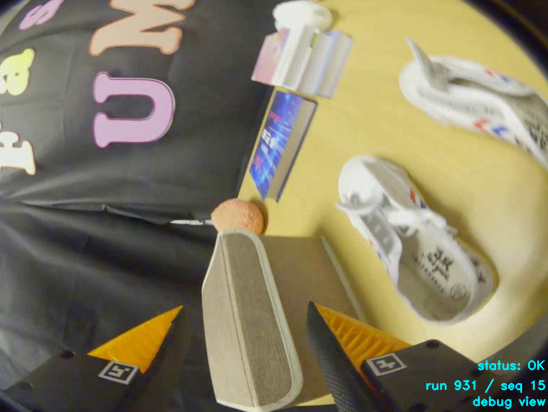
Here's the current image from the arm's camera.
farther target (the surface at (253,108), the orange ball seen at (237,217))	the surface at (253,108)
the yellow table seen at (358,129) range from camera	0.338 m
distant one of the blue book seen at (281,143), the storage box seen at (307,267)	the blue book
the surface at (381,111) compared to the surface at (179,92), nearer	the surface at (381,111)
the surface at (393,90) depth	0.267 m
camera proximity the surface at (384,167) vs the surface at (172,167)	the surface at (384,167)
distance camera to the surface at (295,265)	0.305 m
